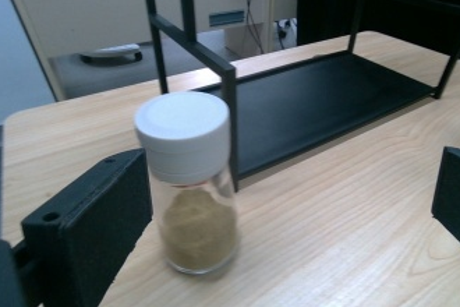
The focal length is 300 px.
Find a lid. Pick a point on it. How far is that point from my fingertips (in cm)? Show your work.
Where the fingertips would meet: pixel (283, 161), depth ≈ 11.4 cm
Lid: pixel (183, 119), depth ≈ 18.5 cm
Forward = object depth - fingertip depth = 18.5 - 11.4 = 7.1 cm
Right of the fingertips ≈ -5.5 cm
Down from the fingertips ≈ -2.1 cm
Distance = sqrt(forward^2 + right^2 + down^2) = sqrt(7.1^2 + (-5.5)^2 + (-2.1)^2) = 9.2 cm
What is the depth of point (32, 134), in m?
0.419
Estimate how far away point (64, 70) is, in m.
2.069
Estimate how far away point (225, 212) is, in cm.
22.3
